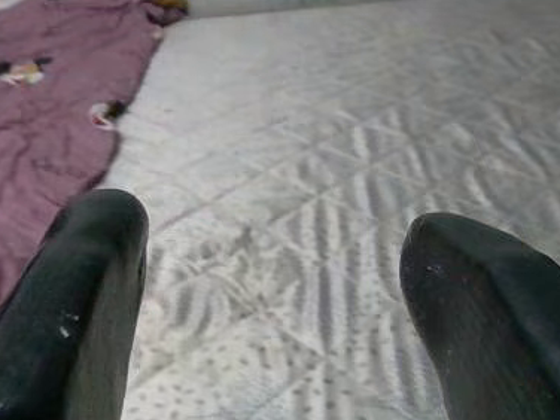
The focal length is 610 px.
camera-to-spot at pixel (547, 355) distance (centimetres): 6.5
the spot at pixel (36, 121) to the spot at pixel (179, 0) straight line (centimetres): 57.6
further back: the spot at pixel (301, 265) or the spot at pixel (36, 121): spot at pixel (36, 121)
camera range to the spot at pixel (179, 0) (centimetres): 142.0
